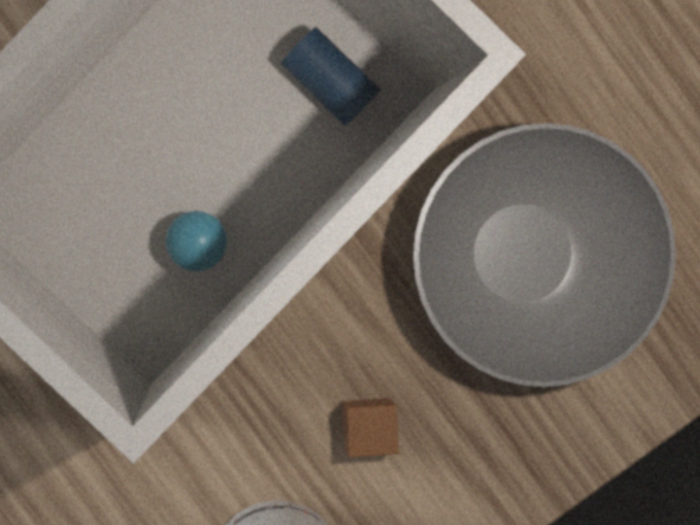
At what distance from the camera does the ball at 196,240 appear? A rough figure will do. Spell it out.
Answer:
seven hundred fifty-eight millimetres
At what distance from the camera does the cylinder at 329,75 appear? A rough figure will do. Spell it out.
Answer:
seven hundred seventy-one millimetres
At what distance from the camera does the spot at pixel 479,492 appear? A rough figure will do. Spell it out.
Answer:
eight hundred twenty-six millimetres
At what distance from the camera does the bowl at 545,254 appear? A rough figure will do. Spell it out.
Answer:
eight hundred twenty-two millimetres
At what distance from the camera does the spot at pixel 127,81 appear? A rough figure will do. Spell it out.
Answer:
seven hundred eighty-nine millimetres
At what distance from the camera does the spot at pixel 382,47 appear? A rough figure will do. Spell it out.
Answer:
eight hundred seven millimetres
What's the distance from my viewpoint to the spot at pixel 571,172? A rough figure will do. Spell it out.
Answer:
eight hundred seven millimetres
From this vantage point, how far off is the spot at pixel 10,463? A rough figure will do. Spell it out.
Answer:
seven hundred ninety-two millimetres
